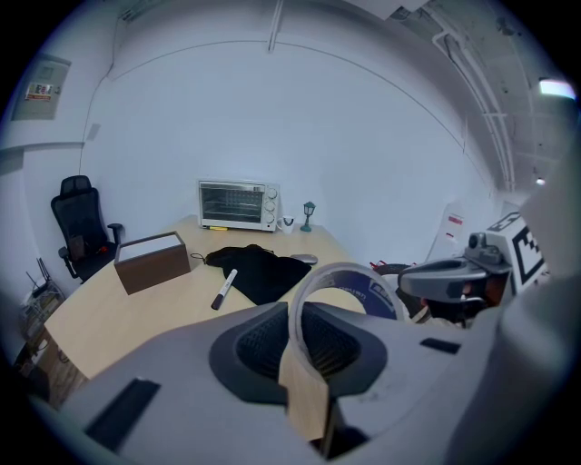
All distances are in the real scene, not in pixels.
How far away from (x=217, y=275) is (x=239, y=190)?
41.2cm

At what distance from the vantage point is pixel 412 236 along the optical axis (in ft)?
3.925

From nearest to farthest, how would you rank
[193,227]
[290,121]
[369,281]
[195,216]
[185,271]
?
[369,281] → [185,271] → [193,227] → [290,121] → [195,216]

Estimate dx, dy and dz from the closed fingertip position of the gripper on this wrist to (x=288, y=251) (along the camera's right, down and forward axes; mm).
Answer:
(-27, 25, 474)

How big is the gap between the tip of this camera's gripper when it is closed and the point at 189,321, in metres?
0.285

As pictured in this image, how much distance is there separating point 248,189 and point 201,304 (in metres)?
0.512

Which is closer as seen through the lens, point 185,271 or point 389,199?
point 185,271

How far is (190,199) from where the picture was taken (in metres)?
0.821

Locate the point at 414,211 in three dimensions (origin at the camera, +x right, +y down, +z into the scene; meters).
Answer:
(1.209, -0.217, 1.088)

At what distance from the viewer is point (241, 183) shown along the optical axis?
1.974 feet

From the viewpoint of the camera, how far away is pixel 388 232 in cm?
112.9

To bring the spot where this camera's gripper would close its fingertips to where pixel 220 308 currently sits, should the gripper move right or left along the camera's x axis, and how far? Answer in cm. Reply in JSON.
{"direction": "left", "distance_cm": 17.6}

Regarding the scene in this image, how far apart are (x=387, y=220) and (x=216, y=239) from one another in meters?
1.300

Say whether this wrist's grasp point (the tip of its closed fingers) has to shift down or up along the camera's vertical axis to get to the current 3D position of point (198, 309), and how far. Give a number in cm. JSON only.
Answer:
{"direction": "down", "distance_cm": 12.2}

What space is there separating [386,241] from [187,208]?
170.3 cm

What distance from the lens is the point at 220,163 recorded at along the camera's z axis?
0.774m

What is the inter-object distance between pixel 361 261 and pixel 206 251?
124.5cm

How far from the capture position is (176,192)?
2.591ft

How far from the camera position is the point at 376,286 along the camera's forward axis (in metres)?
0.110

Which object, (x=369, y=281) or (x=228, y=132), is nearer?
(x=369, y=281)

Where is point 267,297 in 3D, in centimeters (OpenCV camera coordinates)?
(-6.3, 16.2, 32.2)

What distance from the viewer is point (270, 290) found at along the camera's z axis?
34.6cm

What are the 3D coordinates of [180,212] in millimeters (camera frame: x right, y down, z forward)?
(-829, -154, 838)

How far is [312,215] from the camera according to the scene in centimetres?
98.4

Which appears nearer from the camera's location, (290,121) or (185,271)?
(185,271)

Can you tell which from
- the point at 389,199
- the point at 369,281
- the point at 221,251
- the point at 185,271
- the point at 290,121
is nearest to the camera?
the point at 369,281

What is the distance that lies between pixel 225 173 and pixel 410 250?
75.88 inches
